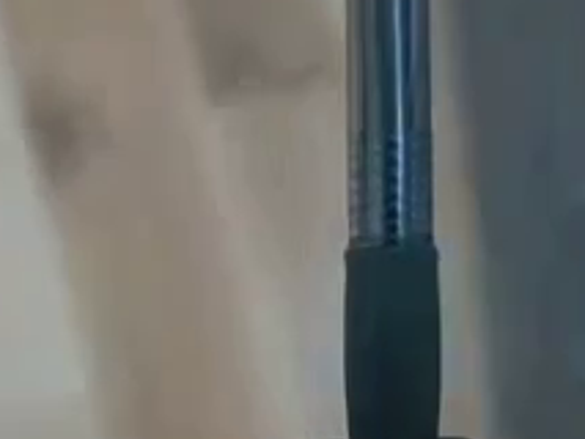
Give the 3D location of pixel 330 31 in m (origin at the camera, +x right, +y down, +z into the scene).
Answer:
(0.010, -0.046, 0.229)

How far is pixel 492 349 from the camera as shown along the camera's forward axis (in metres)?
0.215

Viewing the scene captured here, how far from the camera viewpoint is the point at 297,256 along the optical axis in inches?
8.47

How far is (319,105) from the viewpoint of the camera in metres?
0.224

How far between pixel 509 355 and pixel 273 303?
0.059 meters

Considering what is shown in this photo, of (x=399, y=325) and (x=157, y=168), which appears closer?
(x=399, y=325)

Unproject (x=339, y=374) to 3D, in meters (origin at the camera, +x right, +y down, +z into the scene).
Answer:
(0.011, 0.037, 0.210)

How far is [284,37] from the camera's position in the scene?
22.8cm

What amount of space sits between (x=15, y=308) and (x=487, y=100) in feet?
0.414

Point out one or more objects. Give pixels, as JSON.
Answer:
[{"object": "clear-barrelled pen", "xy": [385, 234]}]

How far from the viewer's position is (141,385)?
8.04 inches

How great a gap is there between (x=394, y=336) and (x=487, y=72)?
146 millimetres

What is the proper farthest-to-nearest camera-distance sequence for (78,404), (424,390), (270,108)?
1. (270,108)
2. (78,404)
3. (424,390)

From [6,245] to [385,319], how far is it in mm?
132

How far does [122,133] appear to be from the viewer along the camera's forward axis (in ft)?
0.713

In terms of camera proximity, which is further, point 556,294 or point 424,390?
point 556,294

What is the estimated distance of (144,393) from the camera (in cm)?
20.4

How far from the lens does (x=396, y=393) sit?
99mm
